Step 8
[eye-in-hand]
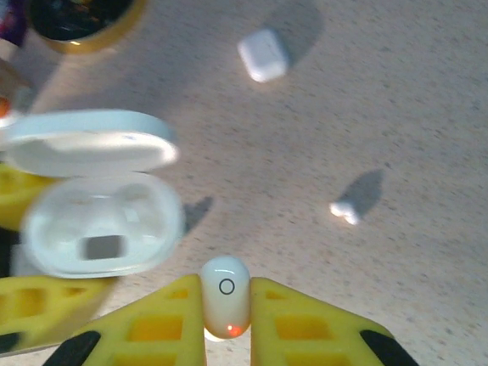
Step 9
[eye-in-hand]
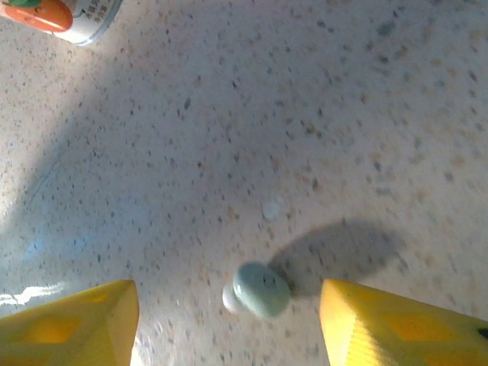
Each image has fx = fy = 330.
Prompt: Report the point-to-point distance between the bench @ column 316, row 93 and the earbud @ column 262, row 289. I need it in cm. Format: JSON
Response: {"estimate_cm": 7.0}

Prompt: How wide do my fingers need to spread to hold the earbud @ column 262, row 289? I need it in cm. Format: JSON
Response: {"estimate_cm": 1.7}

